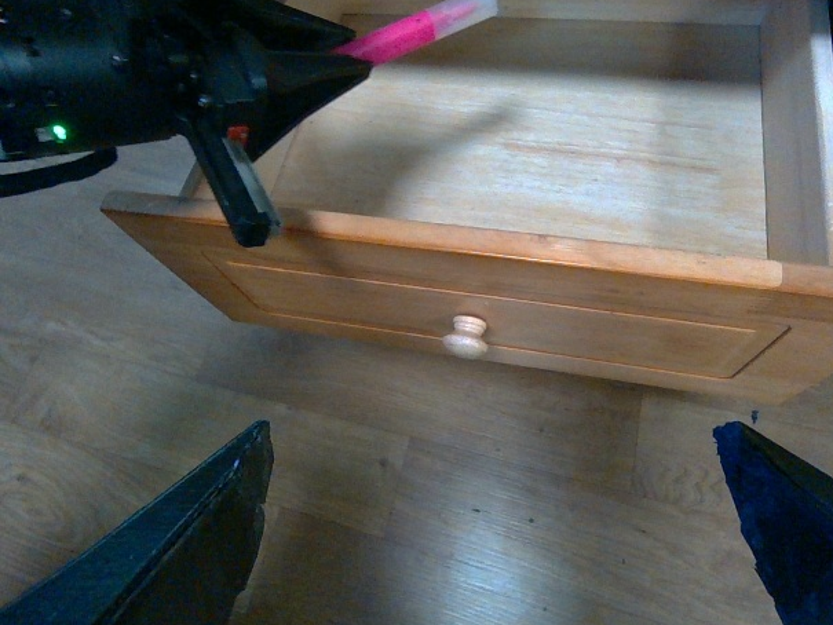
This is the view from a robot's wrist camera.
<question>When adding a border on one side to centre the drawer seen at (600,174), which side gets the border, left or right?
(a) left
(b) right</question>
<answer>b</answer>
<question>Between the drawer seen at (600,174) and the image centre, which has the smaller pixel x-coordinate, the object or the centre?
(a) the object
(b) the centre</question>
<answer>b</answer>
